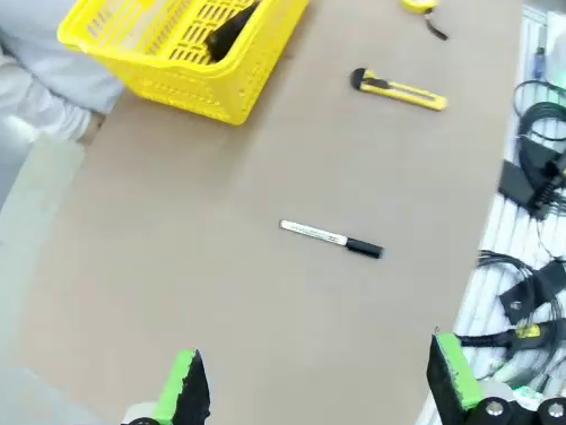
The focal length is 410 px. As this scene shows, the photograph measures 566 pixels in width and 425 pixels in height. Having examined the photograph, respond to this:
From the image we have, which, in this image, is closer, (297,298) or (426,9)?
(297,298)

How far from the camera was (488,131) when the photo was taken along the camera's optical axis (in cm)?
55.0

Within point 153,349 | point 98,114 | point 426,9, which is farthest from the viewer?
point 98,114

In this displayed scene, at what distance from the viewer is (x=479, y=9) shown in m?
0.613

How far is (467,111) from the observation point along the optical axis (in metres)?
0.561

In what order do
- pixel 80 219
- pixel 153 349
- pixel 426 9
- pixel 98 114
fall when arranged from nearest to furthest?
pixel 153 349 → pixel 80 219 → pixel 426 9 → pixel 98 114

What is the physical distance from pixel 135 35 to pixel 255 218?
0.332 meters

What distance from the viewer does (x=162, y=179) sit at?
0.570m

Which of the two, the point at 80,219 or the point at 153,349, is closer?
the point at 153,349

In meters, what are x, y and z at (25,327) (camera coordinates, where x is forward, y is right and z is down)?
(0.526, -0.397, 0.173)

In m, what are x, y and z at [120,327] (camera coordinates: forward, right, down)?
(0.517, -0.224, 0.156)

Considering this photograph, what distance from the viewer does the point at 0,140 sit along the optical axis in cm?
172.4

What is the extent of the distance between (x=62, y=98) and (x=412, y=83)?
2.157ft

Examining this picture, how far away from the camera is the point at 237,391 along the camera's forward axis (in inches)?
19.00

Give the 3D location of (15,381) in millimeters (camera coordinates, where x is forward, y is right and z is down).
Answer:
(1342, -1118, 691)

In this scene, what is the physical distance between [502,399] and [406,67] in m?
0.584

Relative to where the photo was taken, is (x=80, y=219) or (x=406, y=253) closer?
(x=406, y=253)

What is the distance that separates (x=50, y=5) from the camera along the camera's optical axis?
0.536 metres

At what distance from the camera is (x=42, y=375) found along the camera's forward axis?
0.504 meters

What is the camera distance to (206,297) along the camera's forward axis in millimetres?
519

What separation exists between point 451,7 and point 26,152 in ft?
6.056

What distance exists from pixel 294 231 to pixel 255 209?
0.060 metres

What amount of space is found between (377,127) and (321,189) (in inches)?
4.90
